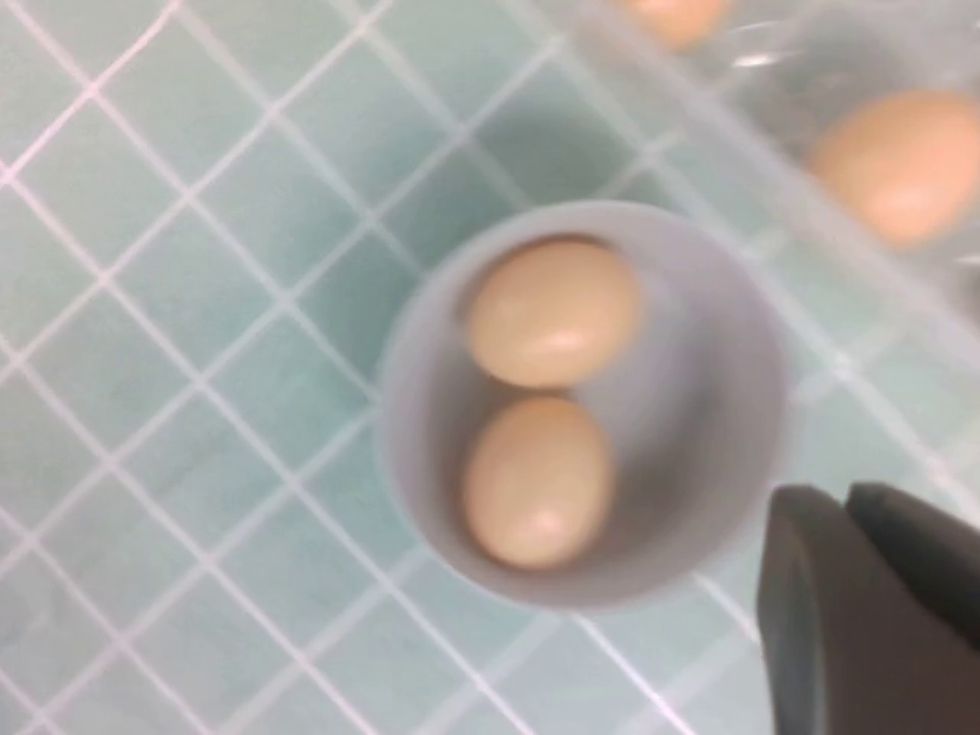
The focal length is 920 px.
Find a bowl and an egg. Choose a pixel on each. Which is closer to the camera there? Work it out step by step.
Bowl: at (689, 406), depth ≈ 31.0 cm
Egg: at (899, 161), depth ≈ 26.9 cm
Comparison: 26.9 < 31.0
Closer to the camera: egg
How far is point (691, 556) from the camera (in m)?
0.28
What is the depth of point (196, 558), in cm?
32.7
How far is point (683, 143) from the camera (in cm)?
30.7
